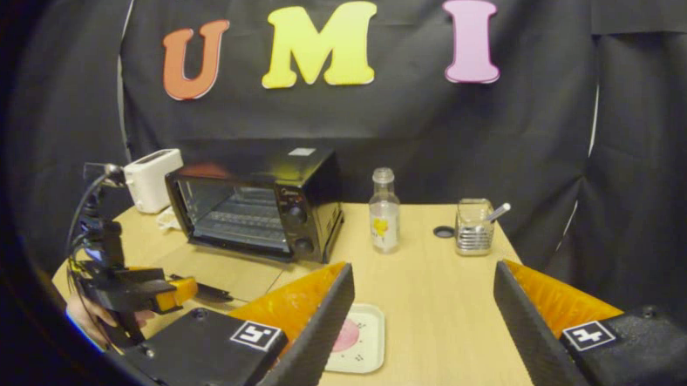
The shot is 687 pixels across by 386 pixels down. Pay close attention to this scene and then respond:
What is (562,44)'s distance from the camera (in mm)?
526

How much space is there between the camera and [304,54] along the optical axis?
0.74m

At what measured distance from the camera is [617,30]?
35.5 cm

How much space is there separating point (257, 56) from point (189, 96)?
307 millimetres

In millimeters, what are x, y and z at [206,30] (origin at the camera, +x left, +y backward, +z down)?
(533, -729, -581)

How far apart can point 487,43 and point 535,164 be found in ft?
1.49

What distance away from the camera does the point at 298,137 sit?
0.85 metres

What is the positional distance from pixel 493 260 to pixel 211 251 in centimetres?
62.9

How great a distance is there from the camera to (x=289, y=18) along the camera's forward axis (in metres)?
0.69

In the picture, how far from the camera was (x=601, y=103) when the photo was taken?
525 mm

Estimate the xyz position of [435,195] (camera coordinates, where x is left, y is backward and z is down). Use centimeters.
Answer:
(-28.6, -84.5, 1.3)

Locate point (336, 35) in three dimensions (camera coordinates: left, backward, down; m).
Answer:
(0.049, -0.698, -0.510)

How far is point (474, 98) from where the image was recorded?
687mm

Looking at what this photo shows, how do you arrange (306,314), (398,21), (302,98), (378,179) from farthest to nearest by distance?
(302,98)
(398,21)
(378,179)
(306,314)

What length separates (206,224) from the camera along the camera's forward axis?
0.63 m

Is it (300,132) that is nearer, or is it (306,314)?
(306,314)

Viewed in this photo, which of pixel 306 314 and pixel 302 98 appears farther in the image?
pixel 302 98

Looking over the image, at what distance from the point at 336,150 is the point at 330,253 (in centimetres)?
38.8

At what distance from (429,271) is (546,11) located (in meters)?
0.89

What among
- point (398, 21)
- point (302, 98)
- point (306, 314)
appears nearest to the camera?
point (306, 314)

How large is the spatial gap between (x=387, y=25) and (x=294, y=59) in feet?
0.99

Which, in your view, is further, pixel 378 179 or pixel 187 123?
pixel 187 123

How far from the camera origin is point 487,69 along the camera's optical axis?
63.8 centimetres
